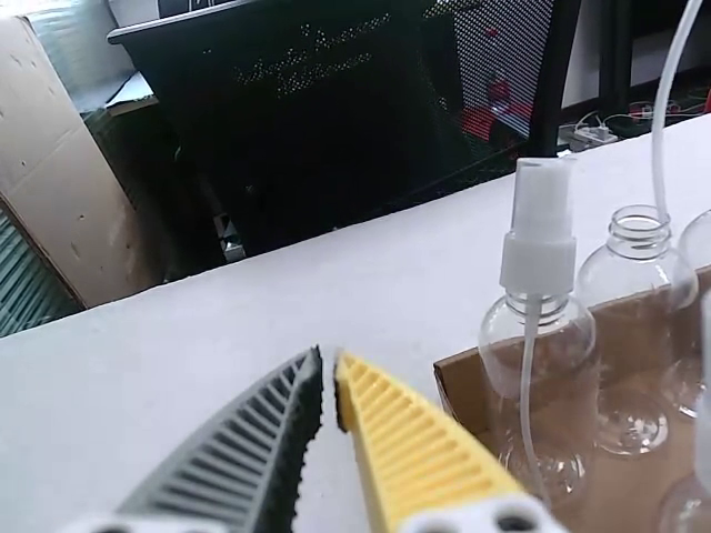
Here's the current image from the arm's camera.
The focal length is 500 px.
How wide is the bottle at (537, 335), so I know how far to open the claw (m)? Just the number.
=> 0.040
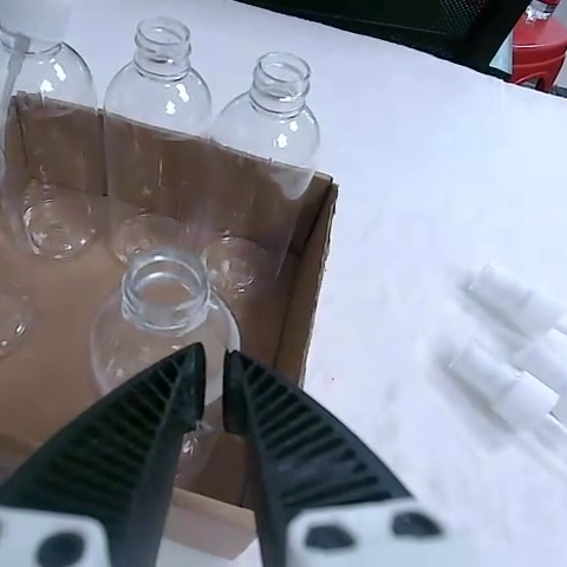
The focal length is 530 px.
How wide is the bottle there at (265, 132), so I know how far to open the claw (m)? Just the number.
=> 0.044
